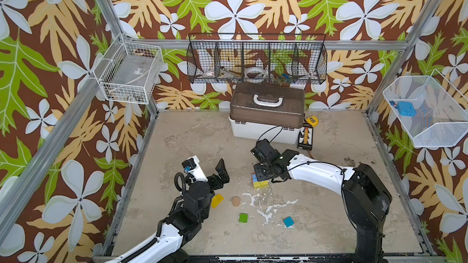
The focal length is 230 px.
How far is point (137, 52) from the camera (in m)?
0.950
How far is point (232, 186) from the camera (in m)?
0.961
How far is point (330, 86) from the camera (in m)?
1.152
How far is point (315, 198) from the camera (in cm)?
92.4
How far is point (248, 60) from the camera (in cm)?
99.5
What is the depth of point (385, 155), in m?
1.105
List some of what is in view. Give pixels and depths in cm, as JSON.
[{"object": "green cube block", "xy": [243, 217], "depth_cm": 87.1}, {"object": "teal cube block", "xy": [288, 221], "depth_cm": 86.3}, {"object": "blue object in basket", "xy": [406, 108], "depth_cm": 87.0}, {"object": "black battery holder", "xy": [305, 136], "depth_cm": 110.3}, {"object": "black wire basket", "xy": [243, 58], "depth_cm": 98.5}, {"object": "white wire basket", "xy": [131, 72], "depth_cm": 87.3}]
